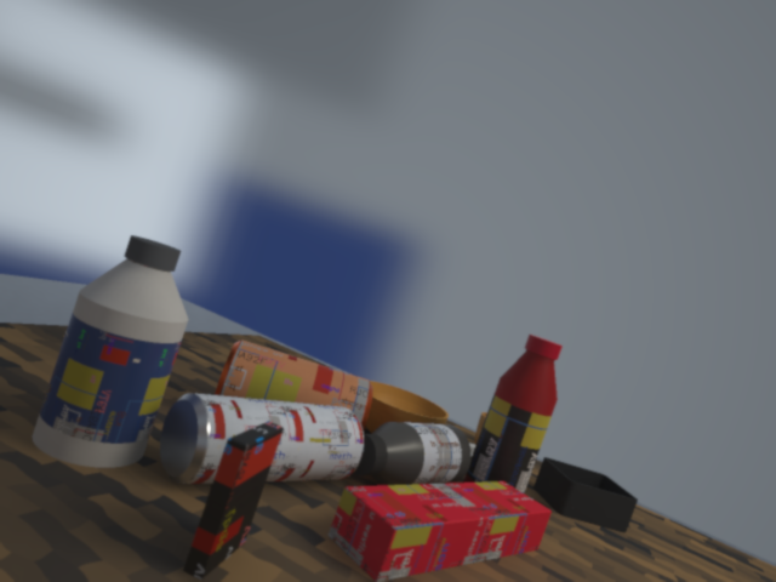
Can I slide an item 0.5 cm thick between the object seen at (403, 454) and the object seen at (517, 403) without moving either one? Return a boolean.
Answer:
true
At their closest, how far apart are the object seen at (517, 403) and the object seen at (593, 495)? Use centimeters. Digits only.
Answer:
4.9
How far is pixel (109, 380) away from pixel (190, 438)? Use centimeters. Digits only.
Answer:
5.6
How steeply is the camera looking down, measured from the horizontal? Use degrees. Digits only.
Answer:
2
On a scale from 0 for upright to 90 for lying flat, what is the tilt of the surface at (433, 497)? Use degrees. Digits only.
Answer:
90
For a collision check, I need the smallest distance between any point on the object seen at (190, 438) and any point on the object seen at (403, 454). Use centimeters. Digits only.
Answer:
0.5
